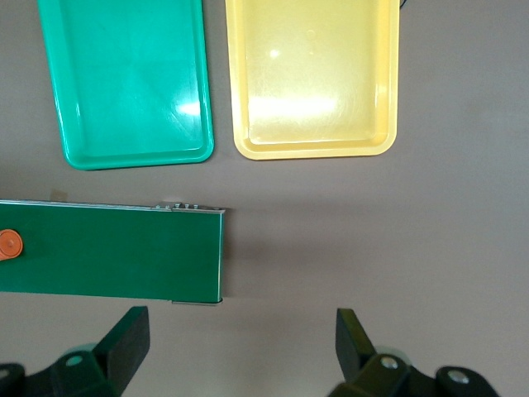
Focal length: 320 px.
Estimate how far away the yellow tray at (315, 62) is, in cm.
50.7
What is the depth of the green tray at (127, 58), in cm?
51.6
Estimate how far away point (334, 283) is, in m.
0.586
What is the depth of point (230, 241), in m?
0.574
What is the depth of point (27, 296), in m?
0.596
